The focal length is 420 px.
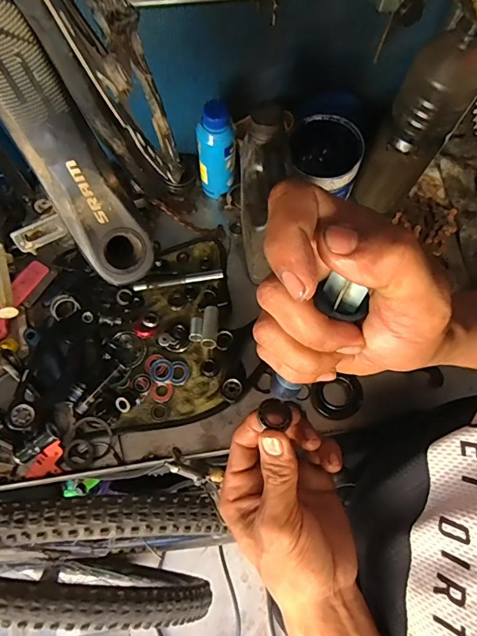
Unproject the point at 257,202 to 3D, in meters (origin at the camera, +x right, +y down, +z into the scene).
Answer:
(0.021, -0.123, 0.451)

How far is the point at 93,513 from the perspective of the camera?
0.66m

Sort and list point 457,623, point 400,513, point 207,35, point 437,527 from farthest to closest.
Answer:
point 207,35 → point 400,513 → point 437,527 → point 457,623

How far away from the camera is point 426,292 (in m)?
0.17

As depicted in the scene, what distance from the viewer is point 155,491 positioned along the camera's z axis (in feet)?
2.33

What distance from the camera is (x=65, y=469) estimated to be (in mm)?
495

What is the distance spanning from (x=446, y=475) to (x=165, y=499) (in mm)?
536

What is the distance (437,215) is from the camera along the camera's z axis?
2.013ft

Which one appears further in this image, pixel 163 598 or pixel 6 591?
pixel 163 598

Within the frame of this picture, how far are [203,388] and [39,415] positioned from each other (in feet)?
0.64

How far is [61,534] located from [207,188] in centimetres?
56.3

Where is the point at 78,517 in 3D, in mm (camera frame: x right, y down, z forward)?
(-247, 309, 652)

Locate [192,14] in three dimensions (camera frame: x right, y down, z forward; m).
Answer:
(-0.050, -0.327, 0.455)

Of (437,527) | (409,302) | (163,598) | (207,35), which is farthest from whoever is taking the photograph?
(163,598)

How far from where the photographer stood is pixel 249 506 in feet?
0.96

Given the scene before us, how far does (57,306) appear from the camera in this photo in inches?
21.99

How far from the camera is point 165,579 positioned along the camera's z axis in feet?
3.46

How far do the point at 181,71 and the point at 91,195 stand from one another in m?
0.32

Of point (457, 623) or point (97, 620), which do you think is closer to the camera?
point (457, 623)

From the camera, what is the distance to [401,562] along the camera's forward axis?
0.30m

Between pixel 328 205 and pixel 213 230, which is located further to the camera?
pixel 213 230

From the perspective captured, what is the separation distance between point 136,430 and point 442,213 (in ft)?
1.70

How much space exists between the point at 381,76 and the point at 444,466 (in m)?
0.49
